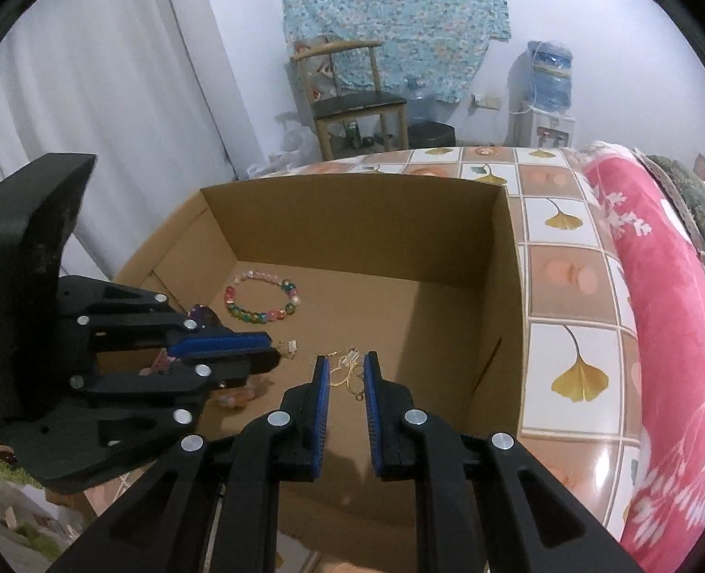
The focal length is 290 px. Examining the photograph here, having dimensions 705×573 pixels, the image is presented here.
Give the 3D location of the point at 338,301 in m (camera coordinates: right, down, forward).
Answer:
(-0.014, 0.014, 0.272)

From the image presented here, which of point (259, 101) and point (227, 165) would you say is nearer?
point (259, 101)

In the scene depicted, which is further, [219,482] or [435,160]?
[435,160]

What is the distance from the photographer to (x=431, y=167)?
431mm

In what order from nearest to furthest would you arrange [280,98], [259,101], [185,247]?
[185,247]
[259,101]
[280,98]

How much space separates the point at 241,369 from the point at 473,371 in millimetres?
166

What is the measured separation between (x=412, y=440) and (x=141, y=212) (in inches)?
58.32

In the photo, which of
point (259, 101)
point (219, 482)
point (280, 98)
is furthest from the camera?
point (280, 98)

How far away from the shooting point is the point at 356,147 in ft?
5.558

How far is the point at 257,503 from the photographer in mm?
47

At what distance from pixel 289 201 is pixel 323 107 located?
115.4cm

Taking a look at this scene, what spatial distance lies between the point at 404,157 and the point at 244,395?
465 mm

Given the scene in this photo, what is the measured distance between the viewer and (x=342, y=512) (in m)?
0.150

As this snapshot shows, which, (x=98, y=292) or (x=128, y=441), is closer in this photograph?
(x=128, y=441)

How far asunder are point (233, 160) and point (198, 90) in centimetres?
52.6

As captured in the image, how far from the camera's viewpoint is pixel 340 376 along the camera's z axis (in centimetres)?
22.0

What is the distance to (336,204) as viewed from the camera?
0.236 meters

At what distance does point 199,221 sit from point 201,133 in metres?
1.451

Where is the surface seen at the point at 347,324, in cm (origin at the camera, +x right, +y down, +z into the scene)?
(-0.4, 3.4, 25.2)

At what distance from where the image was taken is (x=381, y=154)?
512 mm

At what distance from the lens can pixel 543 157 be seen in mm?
367

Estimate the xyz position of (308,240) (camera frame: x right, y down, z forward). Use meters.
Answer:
(-0.044, -0.046, 0.279)

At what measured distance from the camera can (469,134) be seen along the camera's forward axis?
4.962 ft
